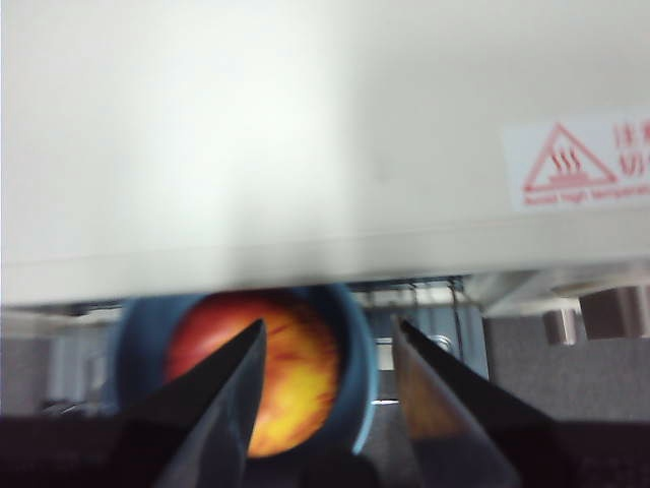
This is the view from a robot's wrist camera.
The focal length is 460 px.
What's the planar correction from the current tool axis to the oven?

2.2 cm left and 5.5 cm up

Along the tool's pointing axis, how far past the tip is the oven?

roughly 1.7 cm

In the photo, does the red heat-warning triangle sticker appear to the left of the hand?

nope

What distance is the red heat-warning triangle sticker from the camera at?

roughly 11.1 cm

